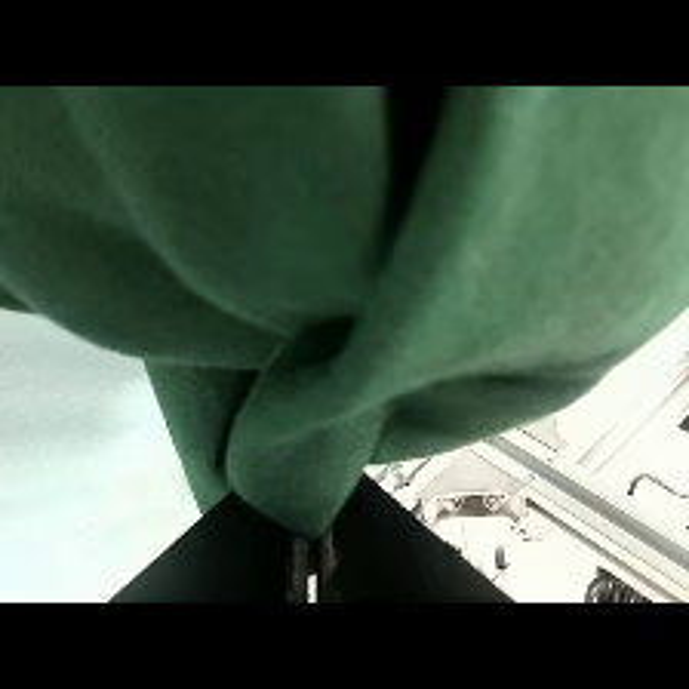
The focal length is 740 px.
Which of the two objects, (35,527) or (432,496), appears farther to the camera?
(432,496)

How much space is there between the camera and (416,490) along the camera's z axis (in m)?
0.28

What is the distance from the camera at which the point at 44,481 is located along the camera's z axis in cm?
18.7

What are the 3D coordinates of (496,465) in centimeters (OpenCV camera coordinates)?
(6.5, 4.1, 27.4)

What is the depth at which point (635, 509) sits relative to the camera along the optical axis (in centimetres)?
24.7

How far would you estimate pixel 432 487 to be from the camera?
282 millimetres

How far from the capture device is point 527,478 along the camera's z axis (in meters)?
0.27

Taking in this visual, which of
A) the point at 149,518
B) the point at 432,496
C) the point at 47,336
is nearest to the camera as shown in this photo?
the point at 47,336

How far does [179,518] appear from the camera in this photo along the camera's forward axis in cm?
22.5

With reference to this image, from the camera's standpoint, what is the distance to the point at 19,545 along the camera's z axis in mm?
191

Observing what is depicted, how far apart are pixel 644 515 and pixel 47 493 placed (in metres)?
0.19

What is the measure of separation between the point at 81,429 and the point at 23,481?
1.9 cm

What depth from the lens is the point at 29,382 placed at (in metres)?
0.17

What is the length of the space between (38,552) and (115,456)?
0.03m

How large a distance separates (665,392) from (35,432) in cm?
38.9

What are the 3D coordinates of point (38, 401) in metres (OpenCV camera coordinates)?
(-0.067, 0.011, 0.176)

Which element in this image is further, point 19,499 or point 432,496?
point 432,496

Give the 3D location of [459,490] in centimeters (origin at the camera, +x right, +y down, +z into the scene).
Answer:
(5.2, 5.0, 27.6)

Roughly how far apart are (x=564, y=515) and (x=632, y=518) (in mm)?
22

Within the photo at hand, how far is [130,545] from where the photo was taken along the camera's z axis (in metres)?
0.22

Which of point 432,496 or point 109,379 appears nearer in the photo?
point 109,379

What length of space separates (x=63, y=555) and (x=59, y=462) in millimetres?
31

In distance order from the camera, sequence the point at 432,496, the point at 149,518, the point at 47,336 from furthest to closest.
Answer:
the point at 432,496 > the point at 149,518 > the point at 47,336
